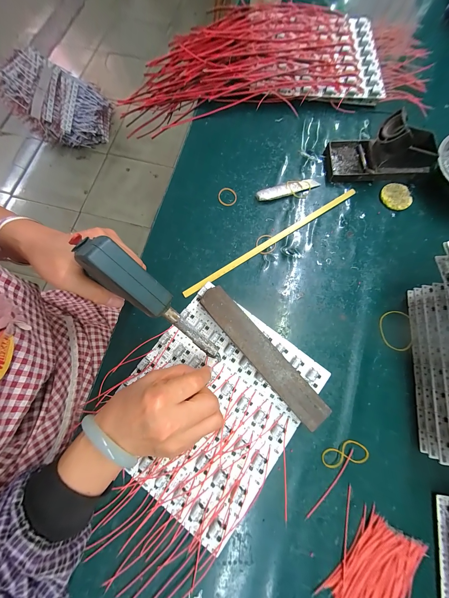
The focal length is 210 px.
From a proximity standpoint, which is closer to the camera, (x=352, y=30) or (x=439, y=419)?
(x=439, y=419)

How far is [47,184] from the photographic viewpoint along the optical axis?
1239 millimetres

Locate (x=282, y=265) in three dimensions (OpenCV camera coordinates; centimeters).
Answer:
(8.6, -5.0, 31.1)

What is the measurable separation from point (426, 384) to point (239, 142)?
45.0 centimetres

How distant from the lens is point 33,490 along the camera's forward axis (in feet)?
0.626

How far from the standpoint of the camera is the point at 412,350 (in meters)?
0.282

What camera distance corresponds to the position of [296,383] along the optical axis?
9.73 inches

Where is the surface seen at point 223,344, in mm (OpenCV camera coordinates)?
(-1, 61, 281)

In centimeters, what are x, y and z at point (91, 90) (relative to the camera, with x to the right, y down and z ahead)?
(-73.9, -116.3, 117.4)

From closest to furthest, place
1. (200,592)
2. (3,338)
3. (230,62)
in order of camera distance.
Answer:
1. (3,338)
2. (200,592)
3. (230,62)

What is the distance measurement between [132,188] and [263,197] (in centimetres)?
121.5

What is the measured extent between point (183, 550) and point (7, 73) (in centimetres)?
192.4

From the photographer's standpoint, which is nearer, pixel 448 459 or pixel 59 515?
pixel 59 515

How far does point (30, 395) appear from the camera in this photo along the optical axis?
20.1 centimetres

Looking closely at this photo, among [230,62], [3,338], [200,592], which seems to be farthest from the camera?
[230,62]

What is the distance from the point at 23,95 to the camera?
1.068m

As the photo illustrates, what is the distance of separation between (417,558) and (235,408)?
246mm

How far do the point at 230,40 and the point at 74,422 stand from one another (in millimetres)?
670

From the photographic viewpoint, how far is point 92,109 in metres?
1.169

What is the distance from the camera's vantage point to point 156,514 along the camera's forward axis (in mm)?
236

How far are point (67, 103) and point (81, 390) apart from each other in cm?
157.9

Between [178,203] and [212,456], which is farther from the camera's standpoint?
[178,203]

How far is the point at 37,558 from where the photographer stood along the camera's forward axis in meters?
0.167
